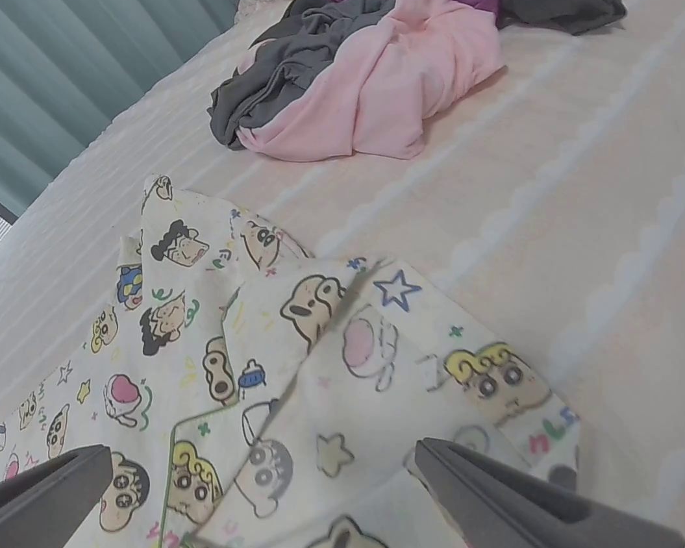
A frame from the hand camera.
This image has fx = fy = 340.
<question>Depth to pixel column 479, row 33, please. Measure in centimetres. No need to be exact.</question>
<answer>~27 centimetres.</answer>
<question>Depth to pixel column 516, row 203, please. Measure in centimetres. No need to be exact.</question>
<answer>~21 centimetres.</answer>
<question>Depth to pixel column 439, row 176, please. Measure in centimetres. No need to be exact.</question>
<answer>~25 centimetres.</answer>
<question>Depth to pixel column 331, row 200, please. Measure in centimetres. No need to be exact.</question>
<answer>~27 centimetres.</answer>
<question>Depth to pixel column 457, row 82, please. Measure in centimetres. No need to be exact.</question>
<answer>~27 centimetres.</answer>
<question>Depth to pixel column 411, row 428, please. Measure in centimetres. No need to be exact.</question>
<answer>~16 centimetres.</answer>
